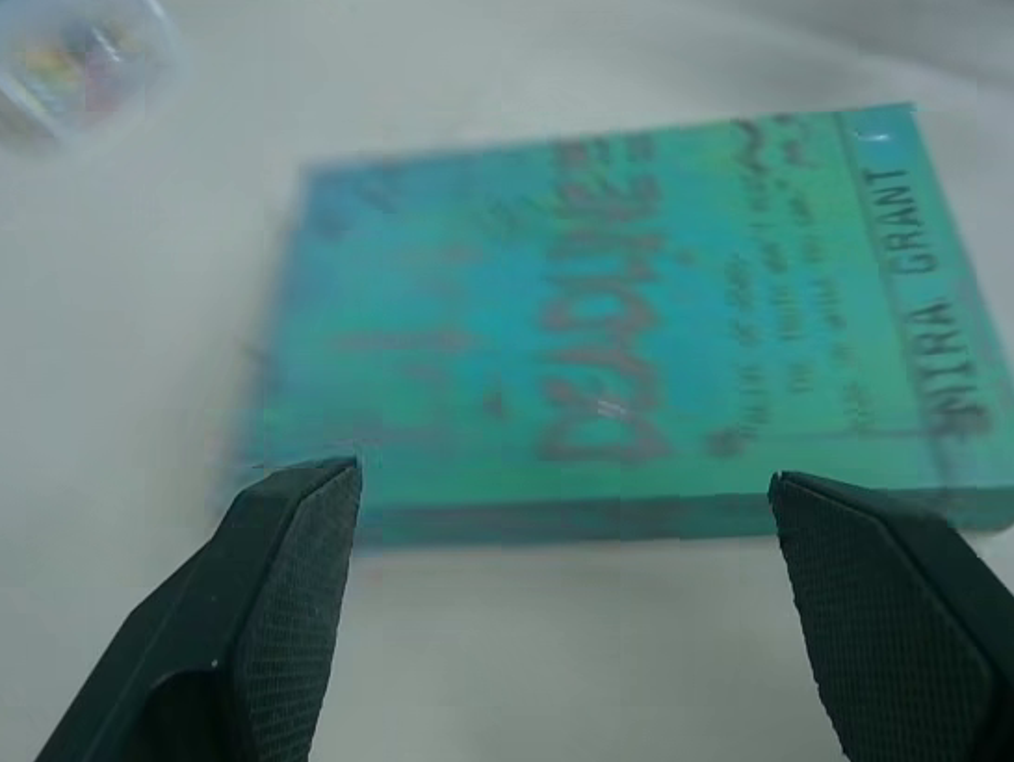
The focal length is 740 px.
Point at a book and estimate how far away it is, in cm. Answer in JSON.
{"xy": [569, 337], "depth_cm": 24.2}
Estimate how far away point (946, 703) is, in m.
0.064
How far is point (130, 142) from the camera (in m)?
0.410
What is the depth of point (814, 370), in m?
0.219
